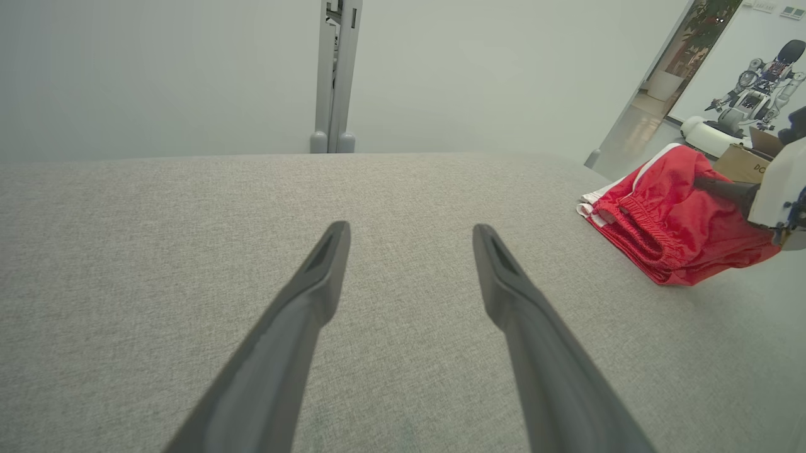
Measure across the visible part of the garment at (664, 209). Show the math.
True span ≈ 14.7 cm
Endpoints: (635, 170), (714, 275)
Span in the image = √((714 - 635)² + (275 - 170)²) = 131 px
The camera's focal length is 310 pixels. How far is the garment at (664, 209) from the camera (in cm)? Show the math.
Distance from the camera = focal length × true span / span in the image = 310 × 14.7 / 131 = 34.8 cm
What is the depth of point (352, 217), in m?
0.290
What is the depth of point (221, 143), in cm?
64.6
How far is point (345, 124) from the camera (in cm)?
73.5
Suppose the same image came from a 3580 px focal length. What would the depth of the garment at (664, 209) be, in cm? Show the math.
Distance from the camera = focal length × true span / span in the image = 3580 × 14.7 / 131 = 401.7 cm
